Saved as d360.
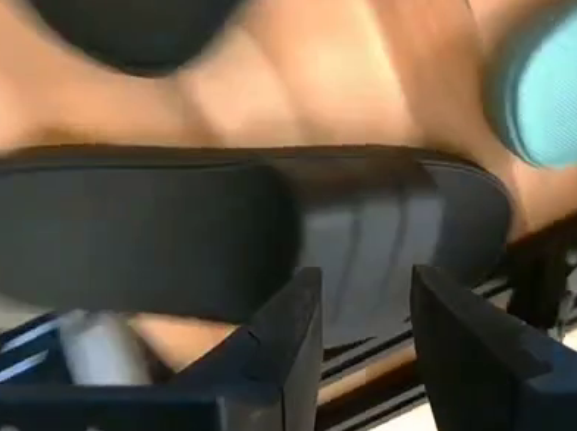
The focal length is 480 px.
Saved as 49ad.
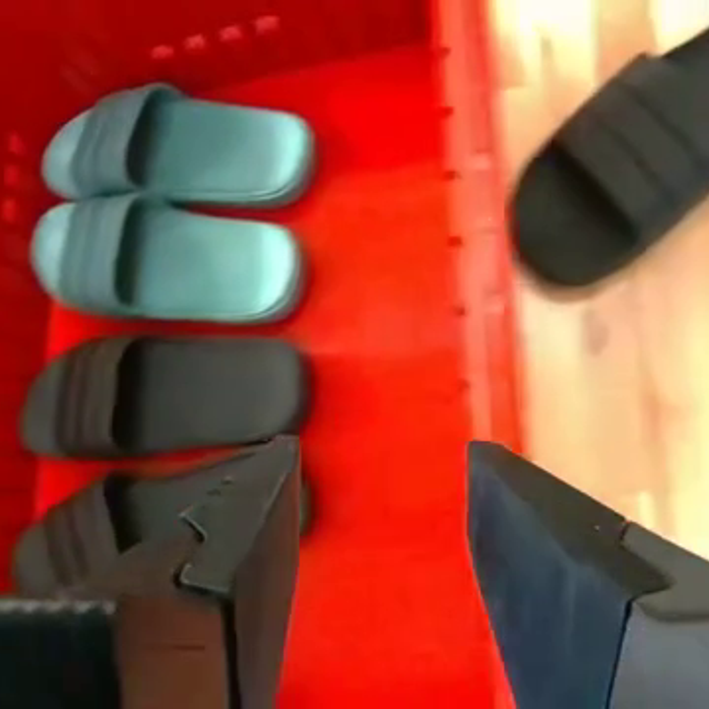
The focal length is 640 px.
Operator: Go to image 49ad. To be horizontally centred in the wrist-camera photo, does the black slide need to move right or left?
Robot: Left.
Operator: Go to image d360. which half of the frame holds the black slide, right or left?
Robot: Left.
